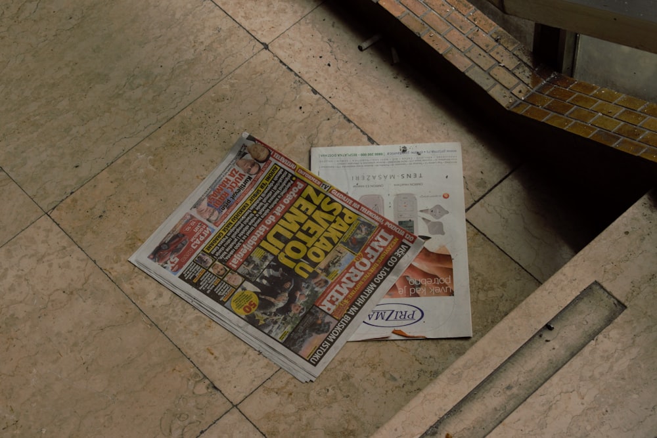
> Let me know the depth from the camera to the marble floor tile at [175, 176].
Somewhere near 5.4 ft.
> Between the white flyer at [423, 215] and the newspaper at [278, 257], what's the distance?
They're about 0.8 ft apart.
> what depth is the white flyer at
Around 5.3 ft.
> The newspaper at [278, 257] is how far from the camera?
That's 5.2 ft.
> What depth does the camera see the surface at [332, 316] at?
I'd say 5.1 ft.
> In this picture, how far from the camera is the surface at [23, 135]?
Approximately 5.5 ft.
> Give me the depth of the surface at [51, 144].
Depth: 5.5 ft.
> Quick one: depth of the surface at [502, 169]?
I'd estimate 5.3 ft.
